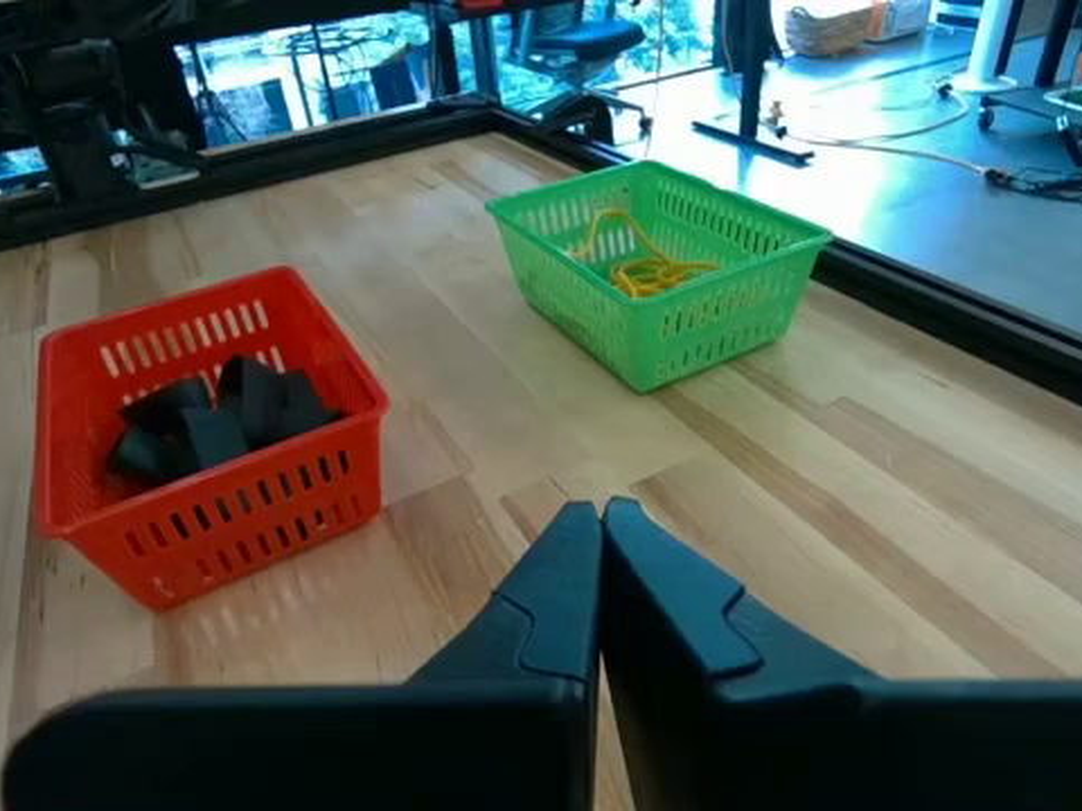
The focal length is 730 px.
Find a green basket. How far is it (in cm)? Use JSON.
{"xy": [663, 336], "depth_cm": 31.5}
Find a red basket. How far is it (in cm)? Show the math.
Position in the image: (176, 539)
Edge pixels: (37, 491), (383, 390)
Span in pixels = sqrt((383 - 37)^2 + (491 - 390)^2) = 360 px
Actual span ≈ 11.3 cm
Depth = focal length * actual span / span in pixels = 730 * 11.3 / 360 = 22.9 cm
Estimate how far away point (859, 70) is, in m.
3.967
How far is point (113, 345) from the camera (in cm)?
33.3
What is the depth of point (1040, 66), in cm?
329.1
